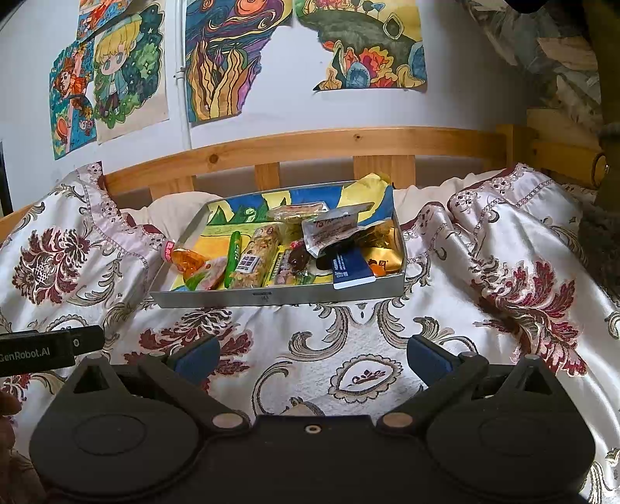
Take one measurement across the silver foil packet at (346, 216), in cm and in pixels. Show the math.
Actual span: about 10.3 cm
Opposite edges: (304, 243), (369, 202)
Span in pixels = sqrt((369 - 304)^2 + (243 - 202)^2) = 77 px
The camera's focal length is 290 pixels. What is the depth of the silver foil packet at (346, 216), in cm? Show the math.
Distance from the camera = focal length * actual span / span in pixels = 290 * 10.3 / 77 = 38.8 cm
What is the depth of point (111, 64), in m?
0.47
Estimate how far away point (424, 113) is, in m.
0.50
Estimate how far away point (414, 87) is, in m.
0.48
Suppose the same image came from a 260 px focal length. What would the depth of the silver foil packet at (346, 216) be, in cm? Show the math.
Distance from the camera = focal length * actual span / span in pixels = 260 * 10.3 / 77 = 34.8 cm
